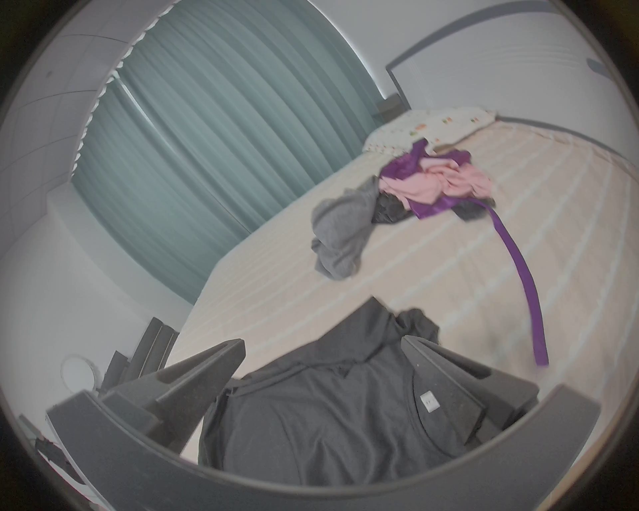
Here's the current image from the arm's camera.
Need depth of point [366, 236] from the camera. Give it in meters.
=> about 0.418 meters
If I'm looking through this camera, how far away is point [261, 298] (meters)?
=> about 0.522 meters
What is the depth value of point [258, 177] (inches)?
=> about 54.0 inches
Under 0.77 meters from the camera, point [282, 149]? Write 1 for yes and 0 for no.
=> 0
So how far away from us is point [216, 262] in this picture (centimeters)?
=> about 181.8 centimeters
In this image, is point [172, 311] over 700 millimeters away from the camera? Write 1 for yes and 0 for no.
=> 1
